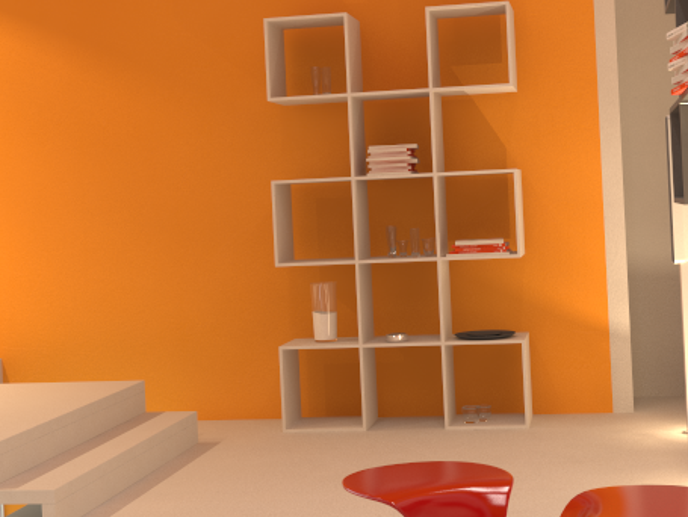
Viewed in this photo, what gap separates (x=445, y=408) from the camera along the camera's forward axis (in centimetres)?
636

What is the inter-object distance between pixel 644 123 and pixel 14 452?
372 centimetres

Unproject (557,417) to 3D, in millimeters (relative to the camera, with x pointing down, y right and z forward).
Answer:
(773, 1036, 6541)

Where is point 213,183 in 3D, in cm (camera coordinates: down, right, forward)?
(-39, -67, 693)

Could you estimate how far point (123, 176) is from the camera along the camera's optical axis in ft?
23.0

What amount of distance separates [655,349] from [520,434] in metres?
1.26

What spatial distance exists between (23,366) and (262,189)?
1.61 metres

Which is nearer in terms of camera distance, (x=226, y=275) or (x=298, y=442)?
(x=298, y=442)

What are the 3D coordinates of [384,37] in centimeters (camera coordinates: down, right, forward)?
(-112, 21, 672)

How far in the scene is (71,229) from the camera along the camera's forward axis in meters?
7.09

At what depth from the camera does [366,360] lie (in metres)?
6.52

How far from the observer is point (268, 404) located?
6.93 m

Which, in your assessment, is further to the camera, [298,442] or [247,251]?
[247,251]

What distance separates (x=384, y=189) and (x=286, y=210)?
0.51 m

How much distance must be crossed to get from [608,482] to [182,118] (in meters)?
3.06

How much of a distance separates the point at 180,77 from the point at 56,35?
0.72 meters

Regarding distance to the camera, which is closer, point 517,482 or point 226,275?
point 517,482

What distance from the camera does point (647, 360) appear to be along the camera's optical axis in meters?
7.05

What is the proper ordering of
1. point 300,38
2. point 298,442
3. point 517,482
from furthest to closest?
point 300,38
point 298,442
point 517,482

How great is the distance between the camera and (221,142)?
6.91 m

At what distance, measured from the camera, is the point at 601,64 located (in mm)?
6526

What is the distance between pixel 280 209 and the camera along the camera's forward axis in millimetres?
6566

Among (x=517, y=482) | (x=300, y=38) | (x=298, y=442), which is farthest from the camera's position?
(x=300, y=38)
